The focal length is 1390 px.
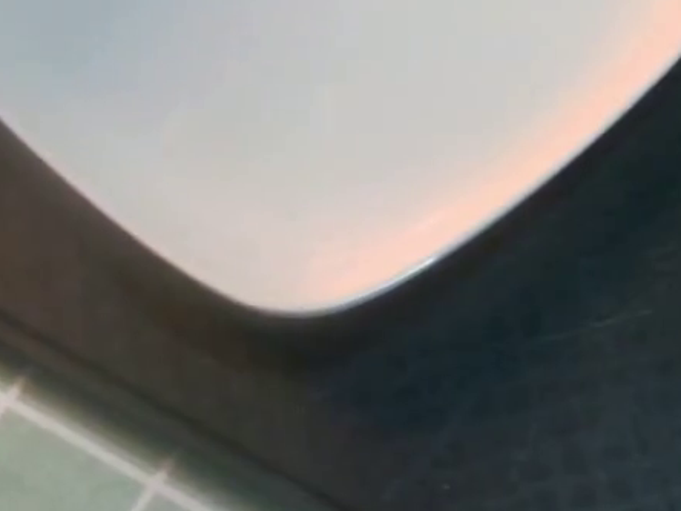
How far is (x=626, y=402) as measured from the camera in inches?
15.26

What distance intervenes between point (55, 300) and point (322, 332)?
0.075 m

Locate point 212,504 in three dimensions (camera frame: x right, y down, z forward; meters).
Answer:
(-0.034, 0.067, 0.386)

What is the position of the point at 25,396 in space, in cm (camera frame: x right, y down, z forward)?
(-8.5, 3.9, 40.0)

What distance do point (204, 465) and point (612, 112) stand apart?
0.154 metres

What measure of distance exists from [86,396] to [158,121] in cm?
8.1

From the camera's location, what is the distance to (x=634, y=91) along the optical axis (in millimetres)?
409

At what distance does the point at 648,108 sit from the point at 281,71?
113 millimetres

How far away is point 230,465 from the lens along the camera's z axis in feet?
1.248

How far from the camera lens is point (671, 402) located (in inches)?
15.23

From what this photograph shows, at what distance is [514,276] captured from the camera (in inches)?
15.96

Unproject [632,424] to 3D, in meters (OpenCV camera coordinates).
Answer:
(0.082, 0.048, 0.385)

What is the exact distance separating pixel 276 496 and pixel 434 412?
0.049m

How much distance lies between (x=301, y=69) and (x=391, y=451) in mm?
118

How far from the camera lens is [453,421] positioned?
1.273ft

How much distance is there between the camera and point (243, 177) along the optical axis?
40.4 centimetres

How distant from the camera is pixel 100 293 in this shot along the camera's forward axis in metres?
0.409

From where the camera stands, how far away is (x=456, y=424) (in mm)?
388
